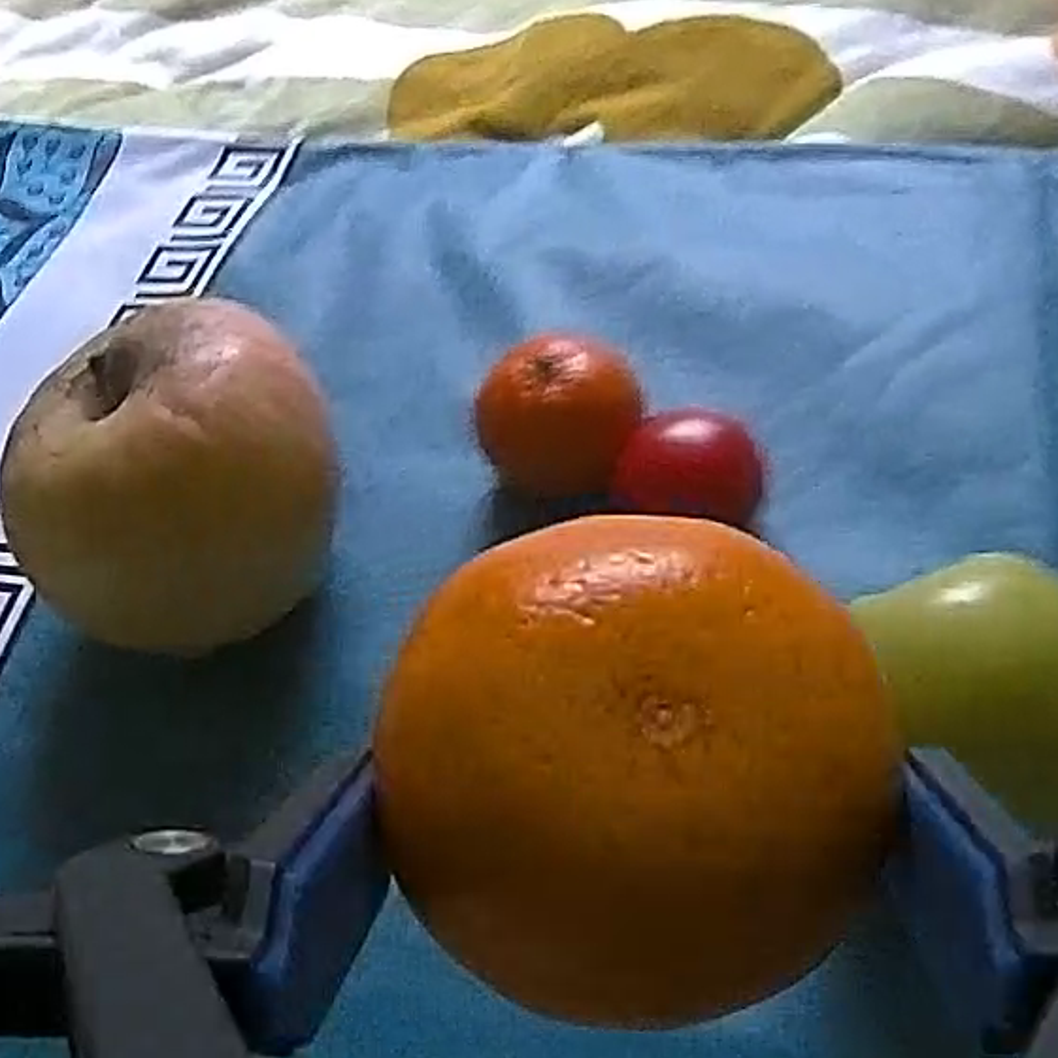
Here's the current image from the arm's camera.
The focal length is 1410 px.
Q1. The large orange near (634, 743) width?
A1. Close to 4.8cm.

